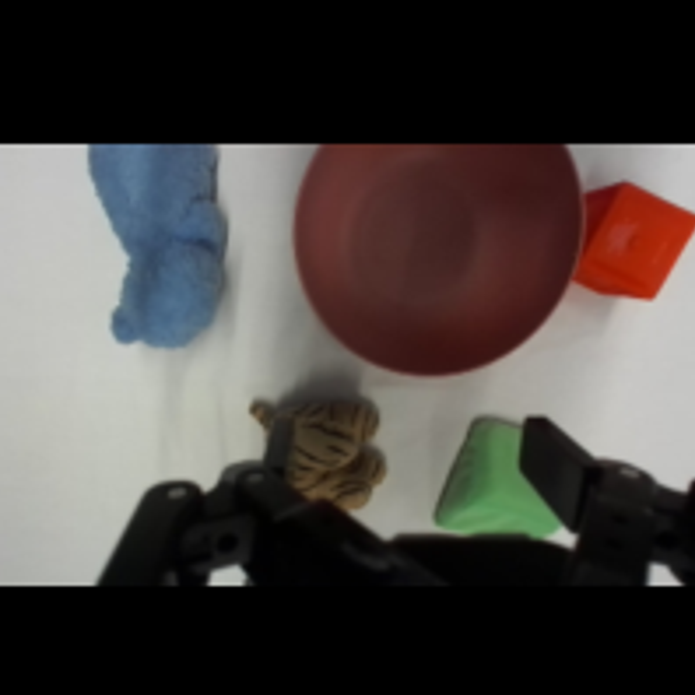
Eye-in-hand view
Question: What's the camera depth reading for point 454,240?
Answer: Relative to the camera, point 454,240 sits at a depth of 32cm.

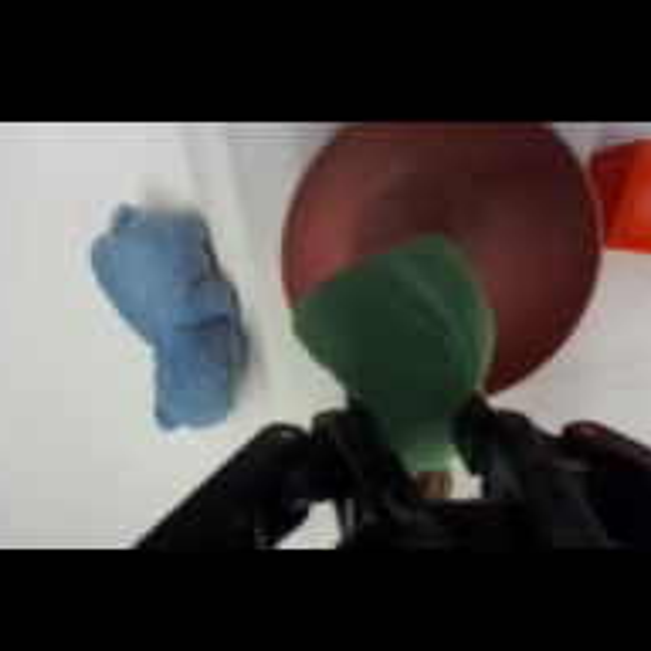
Question: What's the camera depth reading for point 289,266?
Answer: Relative to the camera, point 289,266 sits at a depth of 25cm.

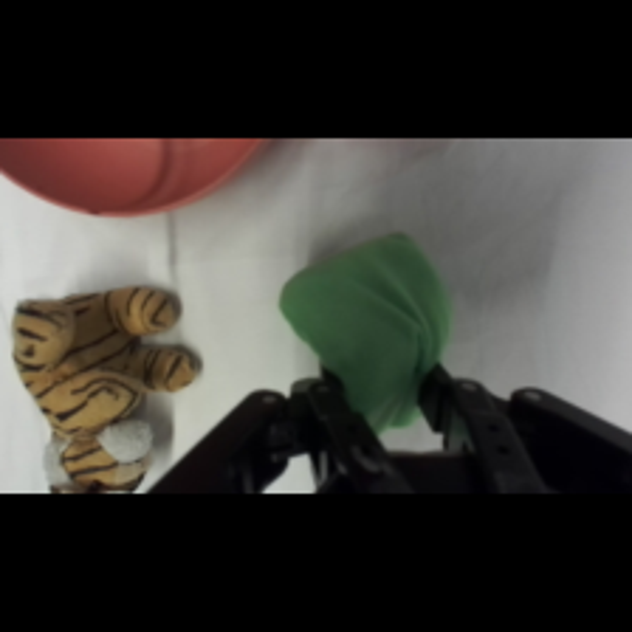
Question: What's the camera depth reading for the green triangle at 373,331?
Answer: Relative to the camera, the green triangle at 373,331 sits at a depth of 14cm.

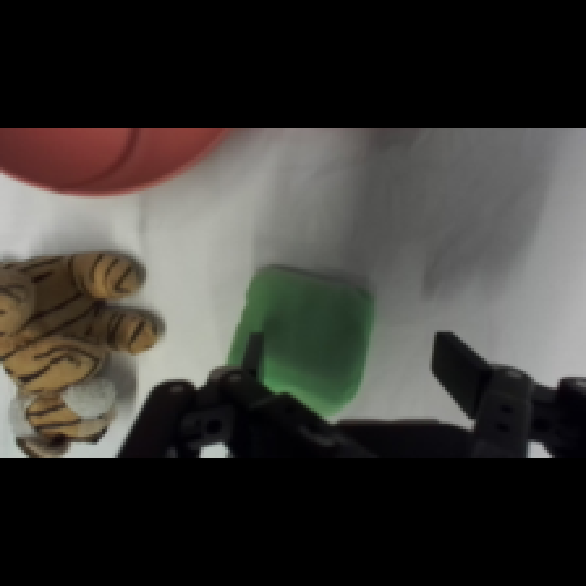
Question: What's the camera depth reading for the striped tiger toy at 66,328?
Answer: Relative to the camera, the striped tiger toy at 66,328 sits at a depth of 19cm.

